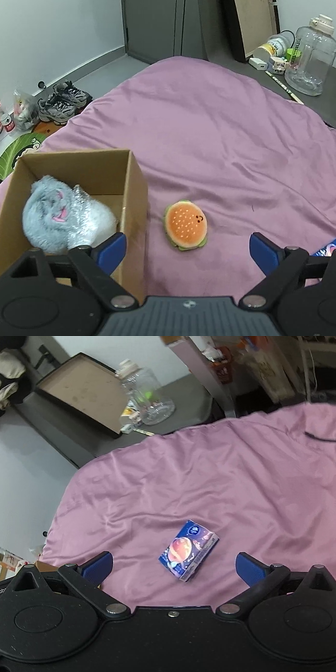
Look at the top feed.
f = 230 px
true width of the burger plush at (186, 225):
4.9 cm.
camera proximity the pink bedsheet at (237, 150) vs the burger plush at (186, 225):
The burger plush.
